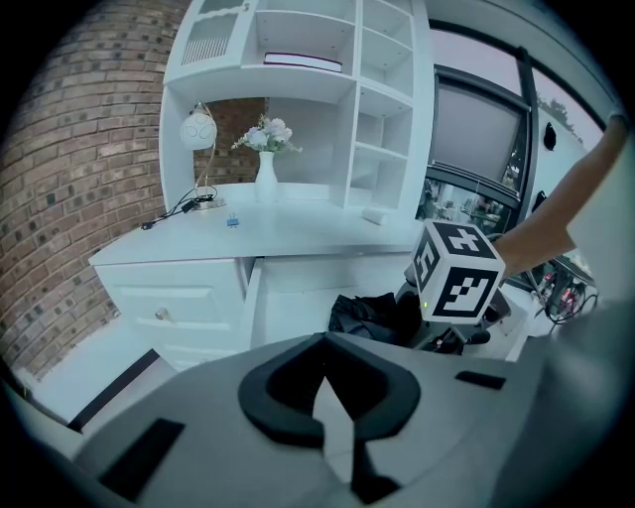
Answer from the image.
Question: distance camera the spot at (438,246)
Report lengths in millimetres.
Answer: 106 mm

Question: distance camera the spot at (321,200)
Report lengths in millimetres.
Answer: 722 mm

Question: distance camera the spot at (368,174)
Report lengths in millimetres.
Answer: 793 mm

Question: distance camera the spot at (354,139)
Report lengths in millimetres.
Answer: 454 mm

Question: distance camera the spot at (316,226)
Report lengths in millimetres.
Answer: 321 mm

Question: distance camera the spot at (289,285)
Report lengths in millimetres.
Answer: 310 mm

